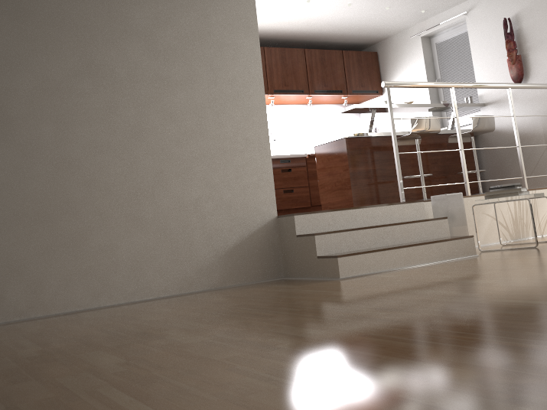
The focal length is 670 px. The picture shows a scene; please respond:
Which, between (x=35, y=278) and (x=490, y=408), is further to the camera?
(x=35, y=278)

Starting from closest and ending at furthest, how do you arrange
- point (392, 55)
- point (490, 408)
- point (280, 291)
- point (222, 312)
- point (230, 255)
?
point (490, 408) → point (222, 312) → point (280, 291) → point (230, 255) → point (392, 55)

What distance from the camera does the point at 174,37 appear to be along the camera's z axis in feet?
15.6

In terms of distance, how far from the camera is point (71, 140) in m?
4.39

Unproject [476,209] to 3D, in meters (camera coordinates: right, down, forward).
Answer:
(1.82, 0.04, 5.99)

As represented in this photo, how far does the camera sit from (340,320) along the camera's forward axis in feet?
8.67

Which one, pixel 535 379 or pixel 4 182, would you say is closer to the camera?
pixel 535 379

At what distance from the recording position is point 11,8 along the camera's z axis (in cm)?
427

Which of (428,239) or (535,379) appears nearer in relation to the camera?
(535,379)

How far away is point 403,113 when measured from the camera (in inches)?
355

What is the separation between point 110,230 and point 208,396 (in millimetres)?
2938

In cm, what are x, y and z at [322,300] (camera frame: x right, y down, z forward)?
(24, 46, 337)

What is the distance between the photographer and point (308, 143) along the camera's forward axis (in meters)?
9.46

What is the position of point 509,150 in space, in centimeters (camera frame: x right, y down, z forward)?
(267, -61, 745)

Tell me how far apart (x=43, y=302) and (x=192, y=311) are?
1.19 meters

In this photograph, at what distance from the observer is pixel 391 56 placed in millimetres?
9125

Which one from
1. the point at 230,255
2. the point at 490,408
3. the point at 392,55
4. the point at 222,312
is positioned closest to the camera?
the point at 490,408

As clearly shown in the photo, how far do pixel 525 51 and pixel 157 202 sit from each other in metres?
4.61

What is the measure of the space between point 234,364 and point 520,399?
3.04 ft

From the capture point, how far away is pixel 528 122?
7166 millimetres

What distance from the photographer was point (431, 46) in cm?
862

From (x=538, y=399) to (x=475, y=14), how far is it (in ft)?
23.4

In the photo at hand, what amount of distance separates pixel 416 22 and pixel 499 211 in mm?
3410
